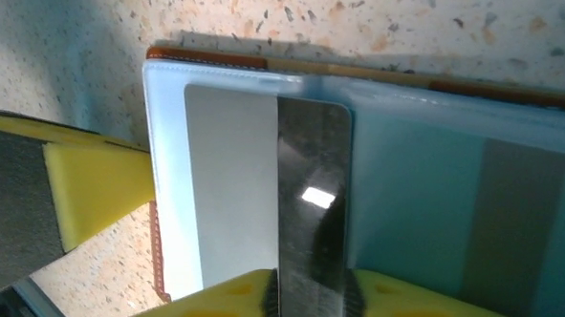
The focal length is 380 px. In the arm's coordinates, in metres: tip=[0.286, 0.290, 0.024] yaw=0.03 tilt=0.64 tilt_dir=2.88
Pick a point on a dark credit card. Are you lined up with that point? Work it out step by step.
Dark credit card: at (314, 193)
Going straight down, the gripper lands at: (324, 277)
Offset right in the picture: about -0.003 m
Offset up in the picture: about 0.023 m
Picture right, in the arm's axes = (cos(yaw), sin(yaw)) = (cos(0.03), sin(0.03)) = (1.000, 0.030)
Picture up, in the arm's axes = (-sin(yaw), cos(yaw)) = (-0.030, 1.000)
Move = offset right * picture right + offset up * picture up = -0.003 * (1.000, 0.030) + 0.023 * (-0.030, 1.000) = (-0.004, 0.023) m
Goal = tip + move = (0.286, 0.290) + (-0.004, 0.023) = (0.282, 0.313) m
Distance to move = sqrt((-0.004)^2 + 0.023^2) = 0.023 m
Lined up (within 0.02 m)? 0.023 >= 0.02, so no
